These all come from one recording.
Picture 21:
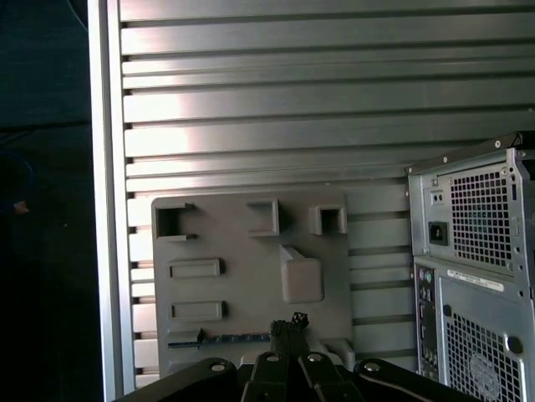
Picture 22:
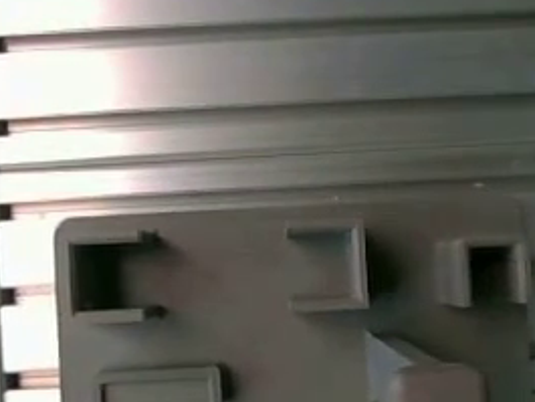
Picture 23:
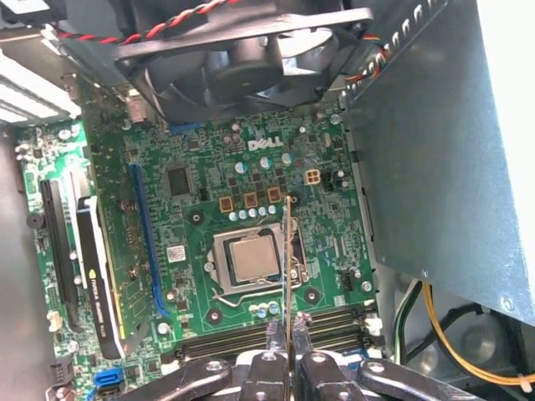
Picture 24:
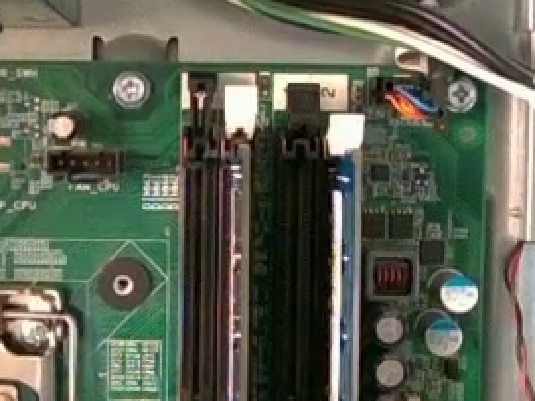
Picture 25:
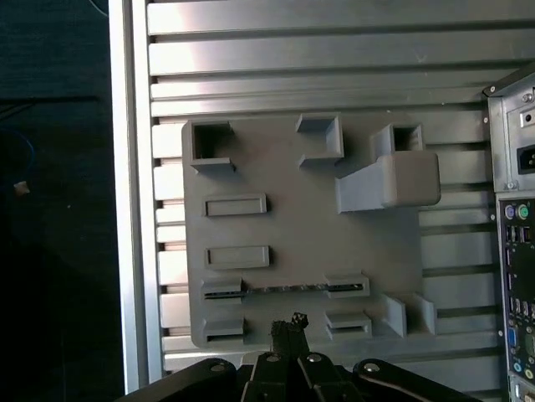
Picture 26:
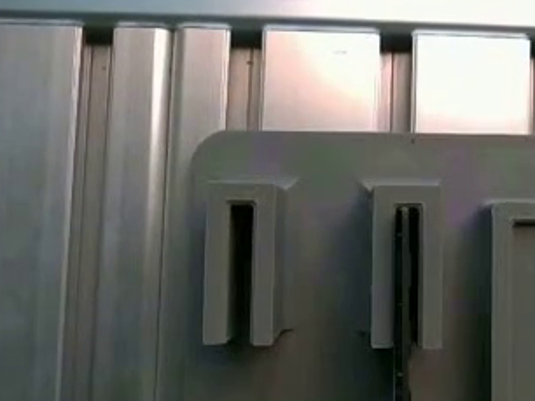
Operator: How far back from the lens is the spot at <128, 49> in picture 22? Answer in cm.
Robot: 38.8 cm.
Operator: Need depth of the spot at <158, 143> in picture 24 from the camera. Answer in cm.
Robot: Maybe 17.4 cm.
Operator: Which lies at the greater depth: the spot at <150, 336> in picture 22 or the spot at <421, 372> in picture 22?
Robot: The spot at <150, 336> in picture 22 sits farther back.
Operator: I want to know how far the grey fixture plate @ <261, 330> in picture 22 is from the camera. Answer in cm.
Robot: Close to 36.8 cm.
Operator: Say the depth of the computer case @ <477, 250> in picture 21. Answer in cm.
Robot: Somewhere near 28.5 cm.
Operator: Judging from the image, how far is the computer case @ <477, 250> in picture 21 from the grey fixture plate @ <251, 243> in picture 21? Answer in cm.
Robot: Best guess: 21.7 cm.
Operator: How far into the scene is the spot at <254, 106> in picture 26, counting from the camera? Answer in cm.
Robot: About 18.2 cm.
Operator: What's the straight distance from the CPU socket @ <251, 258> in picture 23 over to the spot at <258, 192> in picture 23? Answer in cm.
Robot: I'd say 5.0 cm.
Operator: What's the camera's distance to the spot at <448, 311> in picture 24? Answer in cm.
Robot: Somewhere near 17.8 cm.
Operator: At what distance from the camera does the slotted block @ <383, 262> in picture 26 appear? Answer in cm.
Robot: Looks like 15.2 cm.
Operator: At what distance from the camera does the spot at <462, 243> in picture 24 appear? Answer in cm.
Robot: 18.1 cm from the camera.
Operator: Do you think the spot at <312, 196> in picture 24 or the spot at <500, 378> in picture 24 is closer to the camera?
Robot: That's the spot at <312, 196> in picture 24.
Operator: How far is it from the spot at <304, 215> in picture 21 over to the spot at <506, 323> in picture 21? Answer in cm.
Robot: I get 20.3 cm.
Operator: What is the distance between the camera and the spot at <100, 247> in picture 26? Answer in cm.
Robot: The camera is 18.2 cm from the spot at <100, 247> in picture 26.
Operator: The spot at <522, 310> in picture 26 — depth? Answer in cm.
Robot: I'd estimate 15.8 cm.
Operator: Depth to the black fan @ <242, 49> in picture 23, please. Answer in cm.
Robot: Maybe 13.7 cm.
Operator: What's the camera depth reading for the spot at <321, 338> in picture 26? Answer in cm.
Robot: Around 17.1 cm.
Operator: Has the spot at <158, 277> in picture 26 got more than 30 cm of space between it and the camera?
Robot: No.
